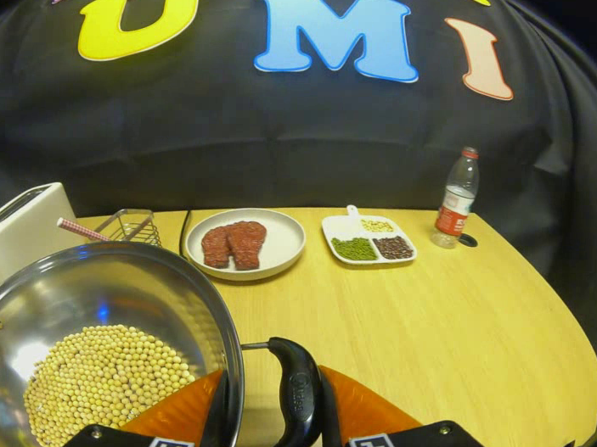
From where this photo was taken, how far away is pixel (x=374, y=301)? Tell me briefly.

I'd estimate 36.4 centimetres.

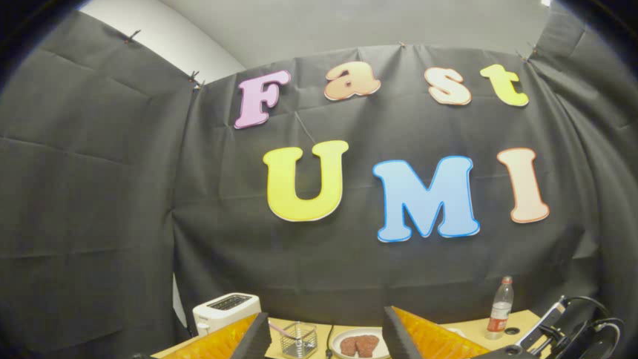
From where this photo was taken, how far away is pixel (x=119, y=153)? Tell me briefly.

I'd estimate 75.7 centimetres.

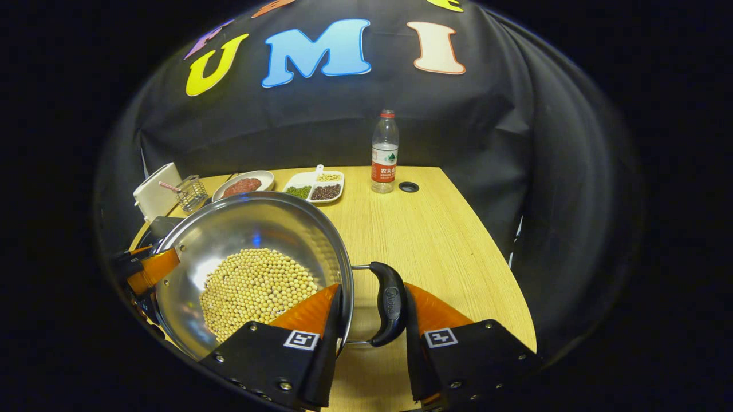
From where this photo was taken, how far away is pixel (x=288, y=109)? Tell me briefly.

I'd estimate 46.2 centimetres.

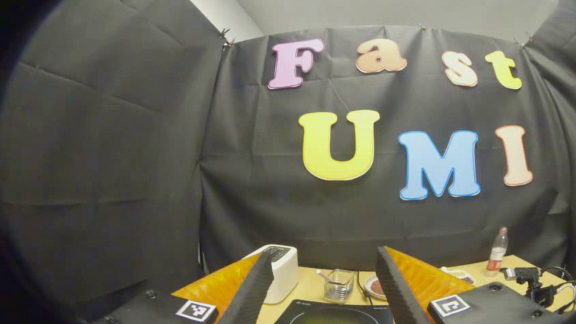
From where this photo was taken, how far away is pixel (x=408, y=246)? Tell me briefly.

I'd estimate 74.2 centimetres.

